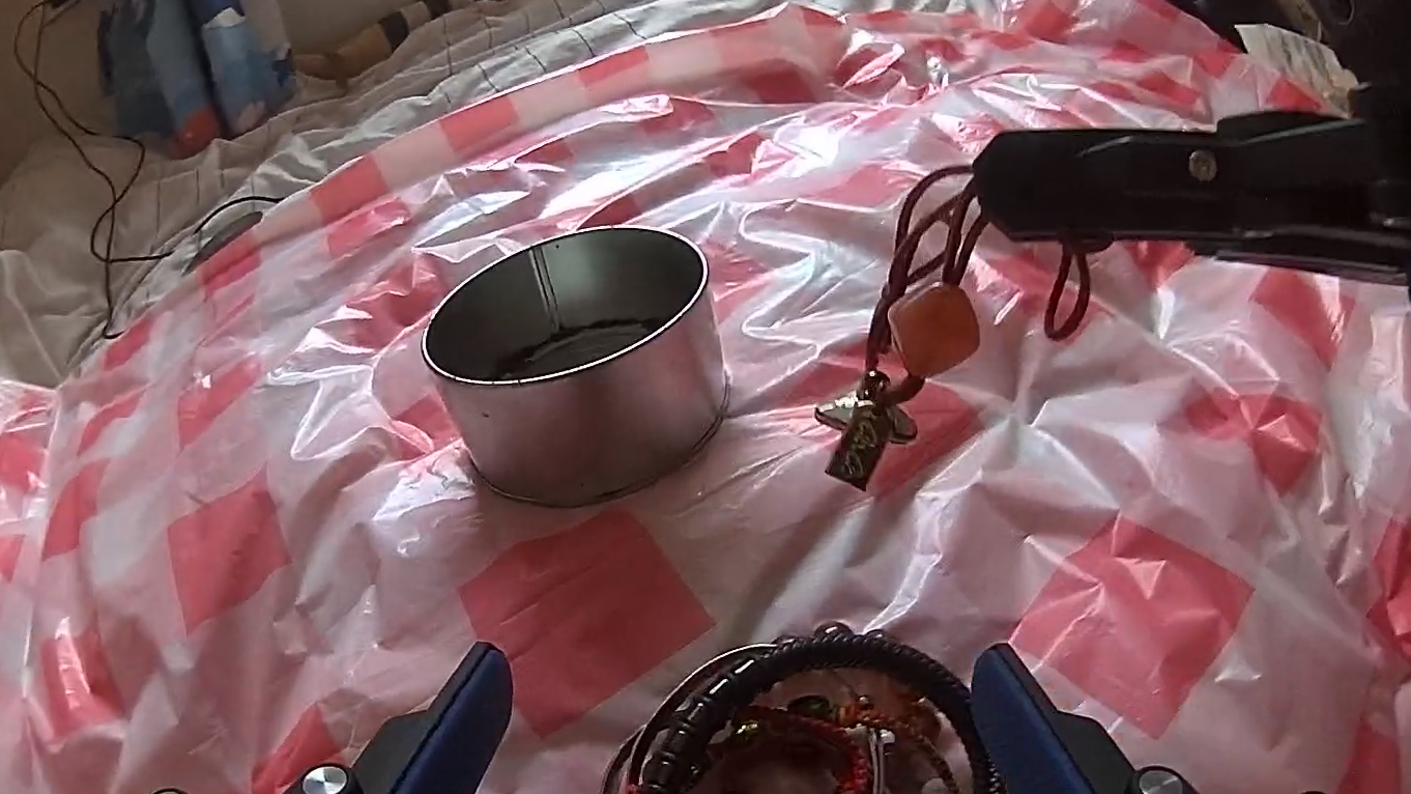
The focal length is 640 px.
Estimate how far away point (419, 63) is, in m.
0.603
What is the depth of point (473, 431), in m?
0.188
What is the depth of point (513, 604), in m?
0.170
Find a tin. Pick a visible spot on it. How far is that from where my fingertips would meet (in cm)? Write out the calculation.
Where the fingertips would meet: pixel (735, 646), depth ≈ 13.1 cm
Tin: pixel (577, 385), depth ≈ 17.0 cm
Forward = object depth − fingertip depth = 17.0 − 13.1 = 3.9 cm
Right of the fingertips ≈ -4.3 cm
Down from the fingertips ≈ -6.1 cm
Total distance = √(forward² + right² + down²) = √(3.9² + (-4.3)² + (-6.1)²) = 8.4 cm
